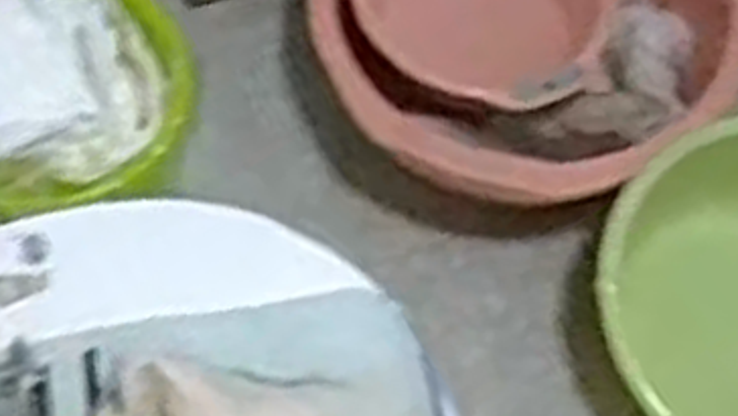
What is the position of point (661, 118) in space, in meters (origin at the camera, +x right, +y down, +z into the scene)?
(0.273, -0.083, 1.464)

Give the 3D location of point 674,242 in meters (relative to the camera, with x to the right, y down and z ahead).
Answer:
(0.282, 0.032, 1.448)

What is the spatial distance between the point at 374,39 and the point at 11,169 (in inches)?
14.95

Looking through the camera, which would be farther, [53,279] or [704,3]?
[704,3]

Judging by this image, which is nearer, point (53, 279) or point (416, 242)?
point (53, 279)

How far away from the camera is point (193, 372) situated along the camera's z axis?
0.974 m

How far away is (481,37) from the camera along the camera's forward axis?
150.6cm

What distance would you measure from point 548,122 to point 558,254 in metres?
0.145

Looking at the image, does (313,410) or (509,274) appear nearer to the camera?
(313,410)

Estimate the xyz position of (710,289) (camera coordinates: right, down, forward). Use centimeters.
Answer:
(31.4, 7.5, 144.2)

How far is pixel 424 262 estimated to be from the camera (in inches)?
57.62

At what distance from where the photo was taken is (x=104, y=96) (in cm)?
129.3

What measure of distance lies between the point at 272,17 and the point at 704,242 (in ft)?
1.594

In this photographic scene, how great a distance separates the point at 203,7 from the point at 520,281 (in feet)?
1.395

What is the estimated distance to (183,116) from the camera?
127.0cm

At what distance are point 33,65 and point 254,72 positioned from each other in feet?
1.044

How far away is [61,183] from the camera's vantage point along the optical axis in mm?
1223

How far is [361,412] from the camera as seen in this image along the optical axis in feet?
3.275

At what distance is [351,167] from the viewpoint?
1522 millimetres

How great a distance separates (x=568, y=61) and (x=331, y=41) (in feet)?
0.763

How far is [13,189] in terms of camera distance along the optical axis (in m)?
1.229
